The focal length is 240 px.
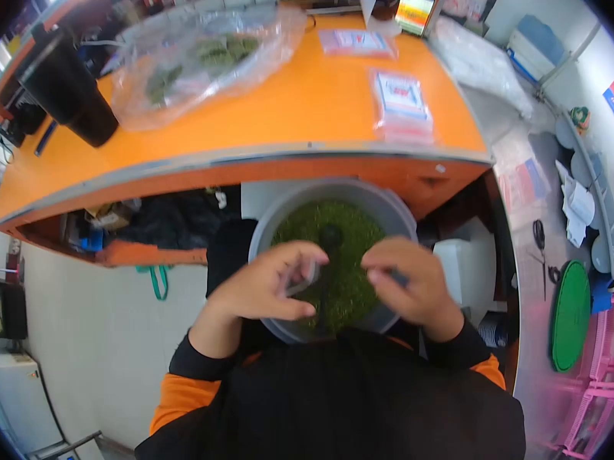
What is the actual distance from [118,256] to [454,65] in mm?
1531

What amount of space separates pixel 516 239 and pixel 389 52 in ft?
1.264

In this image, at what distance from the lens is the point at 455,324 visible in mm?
213

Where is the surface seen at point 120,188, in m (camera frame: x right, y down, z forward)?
(-0.286, -0.065, 0.275)

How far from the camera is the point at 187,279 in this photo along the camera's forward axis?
1.069 m

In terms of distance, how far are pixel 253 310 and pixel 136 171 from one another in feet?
0.857

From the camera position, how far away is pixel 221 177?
0.299 m

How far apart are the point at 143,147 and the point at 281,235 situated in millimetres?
283

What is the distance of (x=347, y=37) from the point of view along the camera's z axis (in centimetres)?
30.7

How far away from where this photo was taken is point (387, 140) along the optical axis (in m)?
0.264

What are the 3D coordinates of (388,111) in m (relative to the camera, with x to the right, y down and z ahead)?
(0.104, -0.151, 0.260)

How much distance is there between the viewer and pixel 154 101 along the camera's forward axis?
26.3 centimetres

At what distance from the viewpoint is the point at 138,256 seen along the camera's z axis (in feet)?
3.105

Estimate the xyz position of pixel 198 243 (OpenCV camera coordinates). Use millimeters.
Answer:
(-479, 60, 962)

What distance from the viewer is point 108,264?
959 mm

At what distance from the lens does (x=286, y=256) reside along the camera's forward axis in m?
0.245
